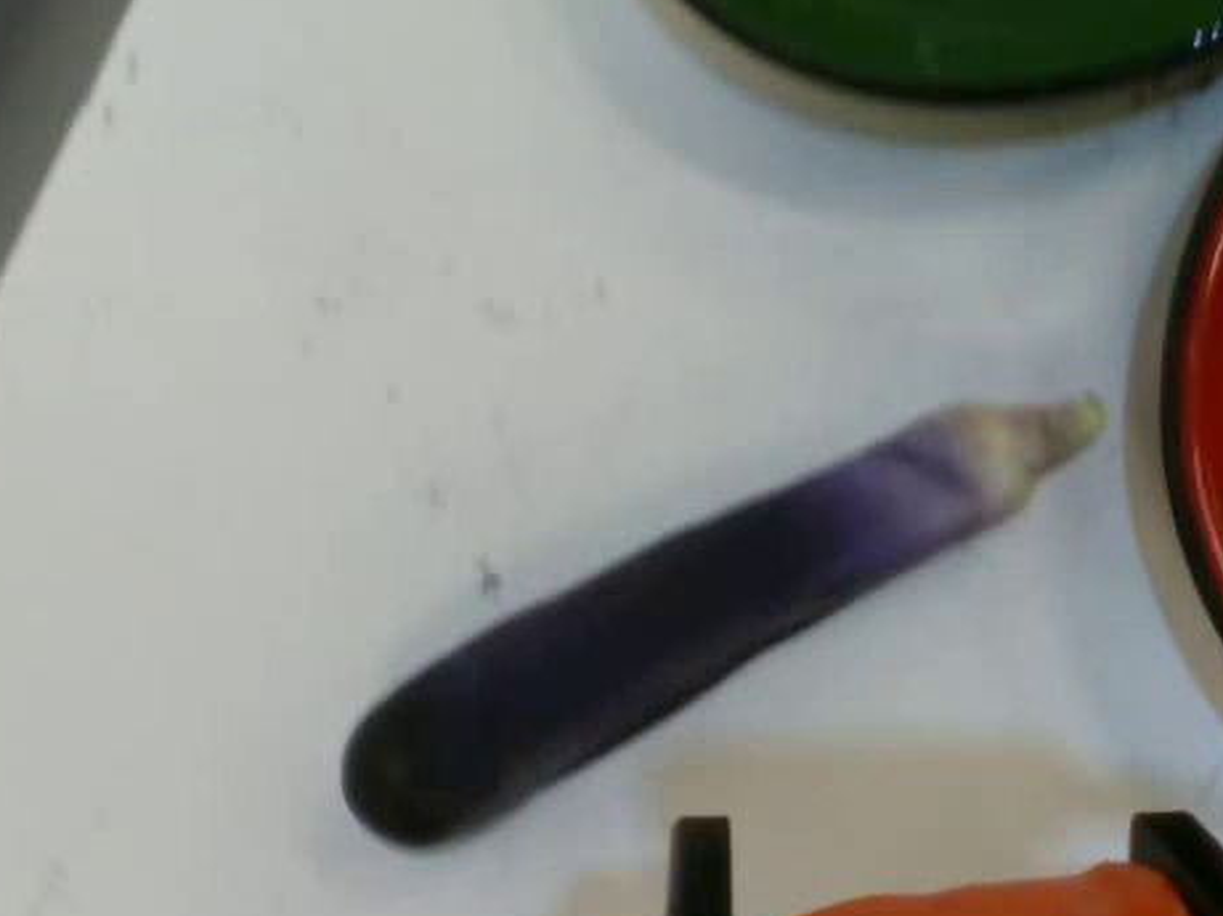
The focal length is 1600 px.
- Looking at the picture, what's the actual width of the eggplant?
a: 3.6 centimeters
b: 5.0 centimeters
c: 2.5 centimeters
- a
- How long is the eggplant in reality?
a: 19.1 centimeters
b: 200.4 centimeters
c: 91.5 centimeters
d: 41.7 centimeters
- a
